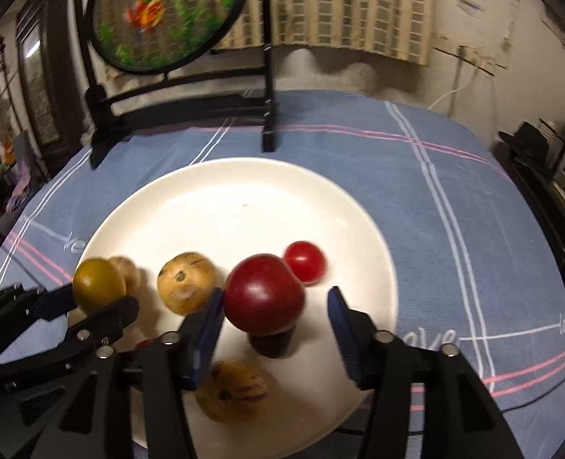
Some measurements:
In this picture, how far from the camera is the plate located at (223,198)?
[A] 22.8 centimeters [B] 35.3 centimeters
[A] 22.8 centimeters
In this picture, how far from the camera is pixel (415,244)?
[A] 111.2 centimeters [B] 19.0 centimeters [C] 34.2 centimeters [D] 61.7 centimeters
[B] 19.0 centimeters
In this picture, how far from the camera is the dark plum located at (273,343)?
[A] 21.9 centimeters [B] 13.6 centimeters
[B] 13.6 centimeters
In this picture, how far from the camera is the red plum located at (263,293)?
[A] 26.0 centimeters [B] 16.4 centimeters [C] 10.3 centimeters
[C] 10.3 centimeters
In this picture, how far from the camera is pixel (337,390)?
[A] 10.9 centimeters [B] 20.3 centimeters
[A] 10.9 centimeters
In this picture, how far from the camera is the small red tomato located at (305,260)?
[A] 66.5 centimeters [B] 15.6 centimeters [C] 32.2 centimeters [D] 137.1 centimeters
[B] 15.6 centimeters
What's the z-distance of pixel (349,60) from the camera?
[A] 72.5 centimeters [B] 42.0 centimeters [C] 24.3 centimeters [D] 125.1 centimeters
[A] 72.5 centimeters
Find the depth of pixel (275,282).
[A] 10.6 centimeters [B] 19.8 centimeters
[A] 10.6 centimeters
